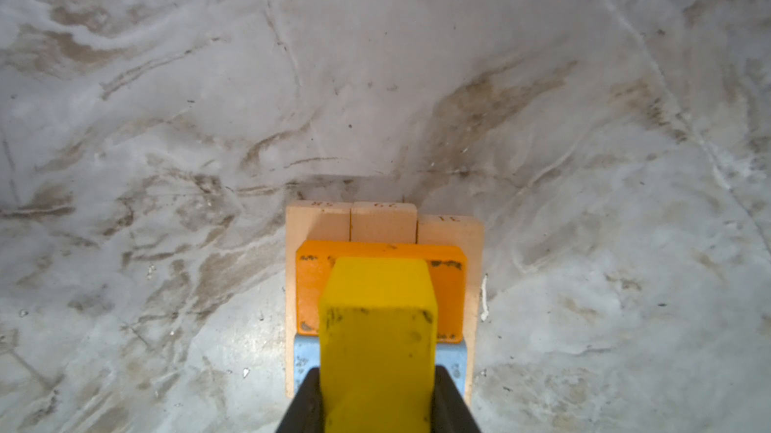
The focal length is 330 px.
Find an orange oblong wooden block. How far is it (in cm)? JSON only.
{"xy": [317, 254], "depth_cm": 11.2}
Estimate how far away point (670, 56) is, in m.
0.125
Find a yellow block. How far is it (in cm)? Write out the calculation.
Pixel: (379, 301)
Edge pixels: (320, 374), (434, 376)
Apparent span = sqrt((434 - 320)**2 + (376 - 374)**2) = 114 px
Physical span ~ 2.7 cm
Distance = focal length * physical span / apparent span = 330 * 2.7 / 114 = 7.8 cm
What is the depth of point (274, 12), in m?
0.127
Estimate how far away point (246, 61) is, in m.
0.130
